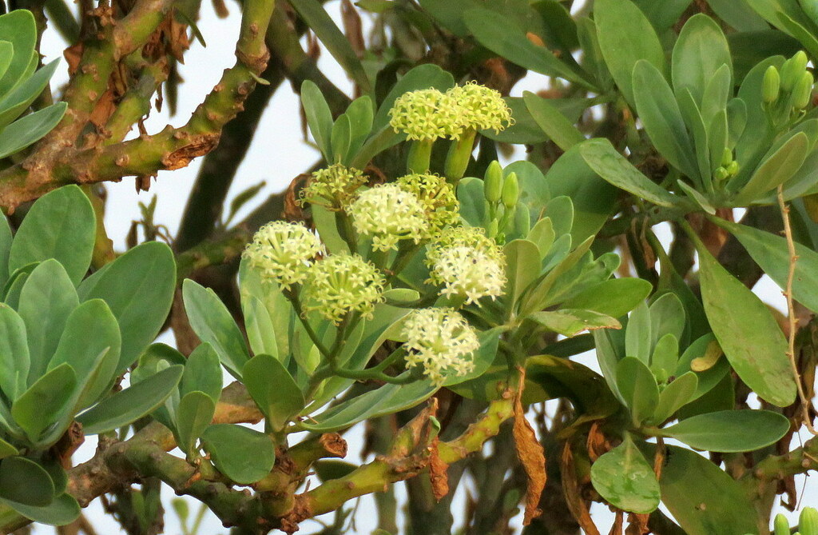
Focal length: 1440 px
Prompt: how far is it the point at (715,140) to the green leaf at (745,333)
Response: 2.6 inches

Prompt: Depth of the green leaf at (745,333) minus depth of the white flower cluster at (439,342)?
Response: 4.9 inches

Prompt: How much distance separates the camera from the dried brown leaf at (530,457)?
Response: 17.5 inches

